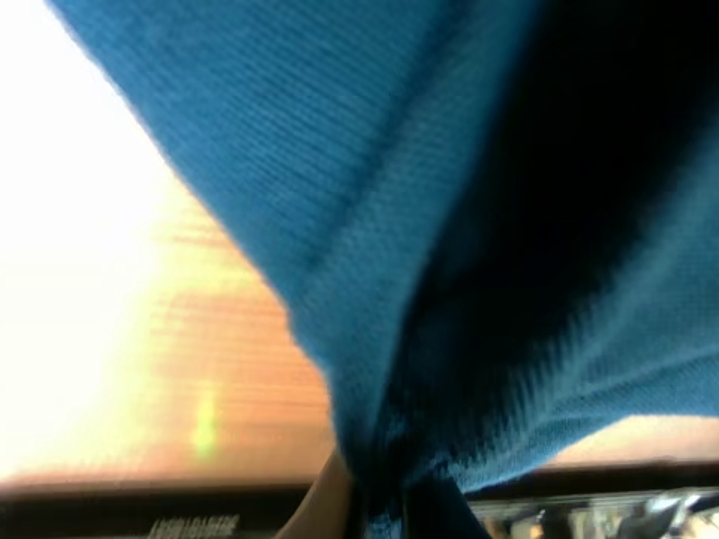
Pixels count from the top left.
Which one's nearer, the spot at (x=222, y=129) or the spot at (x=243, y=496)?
The spot at (x=222, y=129).
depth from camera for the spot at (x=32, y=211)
4.0 in.
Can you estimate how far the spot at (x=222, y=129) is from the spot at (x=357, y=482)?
2.4 in.
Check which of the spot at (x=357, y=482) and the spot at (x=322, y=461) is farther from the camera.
The spot at (x=322, y=461).
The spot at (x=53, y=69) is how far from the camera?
3.0 in.
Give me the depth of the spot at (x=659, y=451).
12.0 in.
